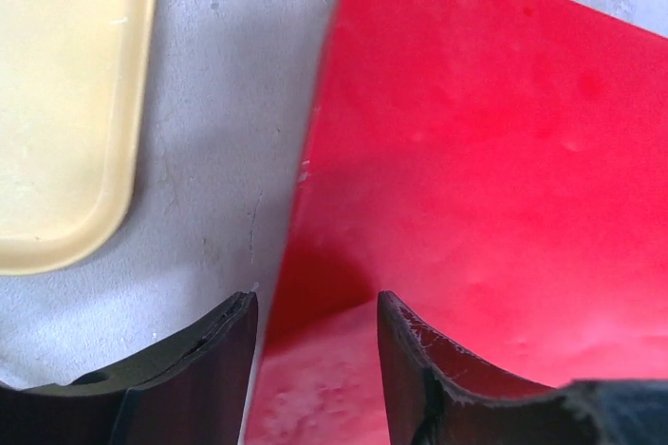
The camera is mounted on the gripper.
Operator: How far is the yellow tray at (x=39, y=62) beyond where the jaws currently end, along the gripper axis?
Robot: 5.6 centimetres
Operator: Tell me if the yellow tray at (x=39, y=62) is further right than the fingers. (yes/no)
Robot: no
